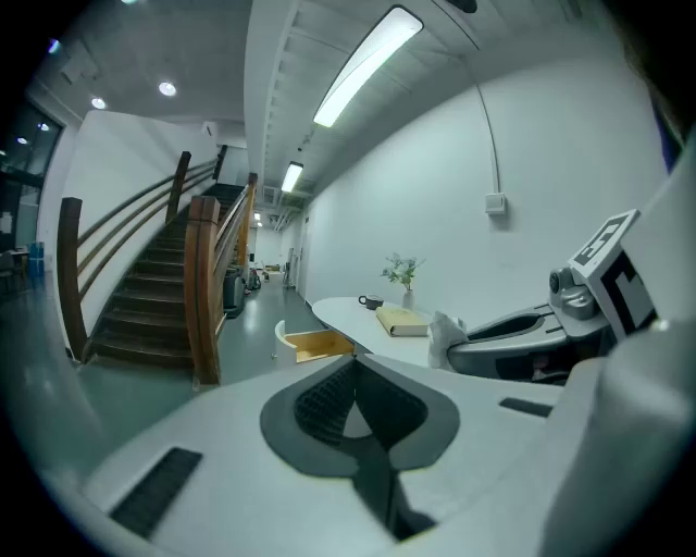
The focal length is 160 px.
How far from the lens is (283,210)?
4.348 m

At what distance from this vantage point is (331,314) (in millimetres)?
717

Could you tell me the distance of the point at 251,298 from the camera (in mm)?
2909

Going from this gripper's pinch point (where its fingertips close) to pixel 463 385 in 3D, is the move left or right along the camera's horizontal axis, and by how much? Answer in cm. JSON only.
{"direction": "right", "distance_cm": 3.9}

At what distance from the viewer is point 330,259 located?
7.260 ft

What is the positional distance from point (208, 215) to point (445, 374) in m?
1.202

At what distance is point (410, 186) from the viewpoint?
1.038 m

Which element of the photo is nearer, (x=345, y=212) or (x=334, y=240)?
(x=345, y=212)

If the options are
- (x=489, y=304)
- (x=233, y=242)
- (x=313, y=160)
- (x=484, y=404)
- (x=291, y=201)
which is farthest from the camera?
(x=291, y=201)

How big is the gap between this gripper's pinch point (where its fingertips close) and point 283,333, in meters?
0.710

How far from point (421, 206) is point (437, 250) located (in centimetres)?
32.5

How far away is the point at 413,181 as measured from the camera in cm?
101.4

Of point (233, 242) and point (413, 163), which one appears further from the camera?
point (233, 242)

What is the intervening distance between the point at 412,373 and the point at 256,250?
17.636 feet

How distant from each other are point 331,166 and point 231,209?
178.4cm

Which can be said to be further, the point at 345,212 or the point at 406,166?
the point at 345,212

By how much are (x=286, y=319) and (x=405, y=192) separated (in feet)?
7.273

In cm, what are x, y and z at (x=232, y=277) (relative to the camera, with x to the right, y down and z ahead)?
(-158.6, 2.1, 190.8)

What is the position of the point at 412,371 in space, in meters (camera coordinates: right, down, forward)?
(0.030, 0.047, 0.072)

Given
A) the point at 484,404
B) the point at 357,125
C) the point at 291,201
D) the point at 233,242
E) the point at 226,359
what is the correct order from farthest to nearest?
the point at 291,201, the point at 233,242, the point at 357,125, the point at 226,359, the point at 484,404

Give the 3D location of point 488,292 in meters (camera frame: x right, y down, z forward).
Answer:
(0.620, 0.071, 0.615)

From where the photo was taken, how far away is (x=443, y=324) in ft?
0.440

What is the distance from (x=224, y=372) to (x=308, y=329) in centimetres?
120.1

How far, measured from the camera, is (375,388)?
0.077m

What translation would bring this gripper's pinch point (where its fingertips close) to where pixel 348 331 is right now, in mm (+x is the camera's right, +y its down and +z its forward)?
(-18, 142, 457)

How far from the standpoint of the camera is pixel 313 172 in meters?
2.770

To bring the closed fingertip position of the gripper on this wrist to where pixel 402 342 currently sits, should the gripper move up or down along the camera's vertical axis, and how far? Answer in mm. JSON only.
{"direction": "down", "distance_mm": 167}
